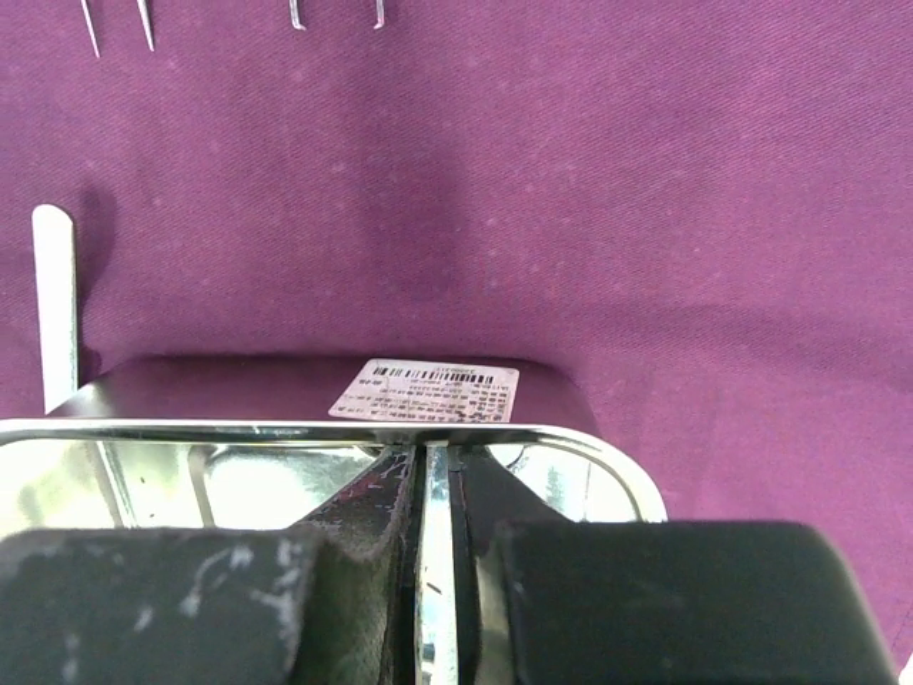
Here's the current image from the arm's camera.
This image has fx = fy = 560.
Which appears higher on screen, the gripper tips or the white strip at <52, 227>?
In the image, the white strip at <52, 227> appears higher than the gripper tips.
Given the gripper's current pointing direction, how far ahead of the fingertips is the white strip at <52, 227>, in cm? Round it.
Still 3 centimetres.
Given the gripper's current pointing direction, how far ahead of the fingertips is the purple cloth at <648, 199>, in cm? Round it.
Still 3 centimetres.
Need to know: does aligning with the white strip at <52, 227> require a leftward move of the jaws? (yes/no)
yes
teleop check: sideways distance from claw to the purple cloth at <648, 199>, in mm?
Best guess: 48 millimetres right.
